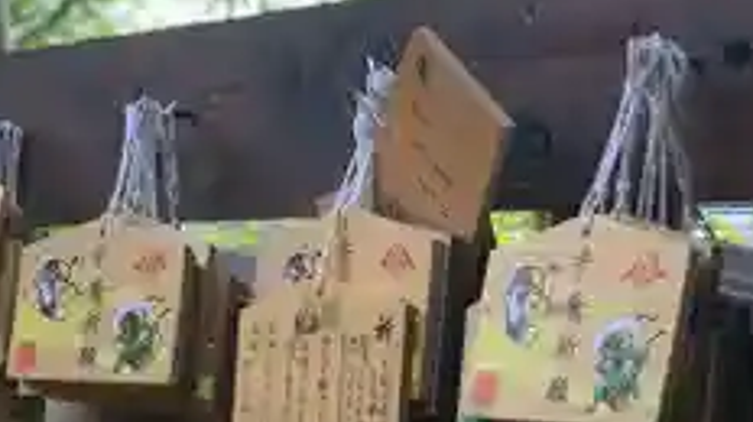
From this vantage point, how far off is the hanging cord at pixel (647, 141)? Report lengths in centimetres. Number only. 130.5
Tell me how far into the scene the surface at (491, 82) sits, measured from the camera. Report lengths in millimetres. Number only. 1398
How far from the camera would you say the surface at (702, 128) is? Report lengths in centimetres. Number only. 131.5
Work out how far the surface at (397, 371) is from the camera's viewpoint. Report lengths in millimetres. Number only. 1360
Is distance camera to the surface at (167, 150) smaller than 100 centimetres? No
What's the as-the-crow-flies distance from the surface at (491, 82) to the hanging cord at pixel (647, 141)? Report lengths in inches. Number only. 4.5
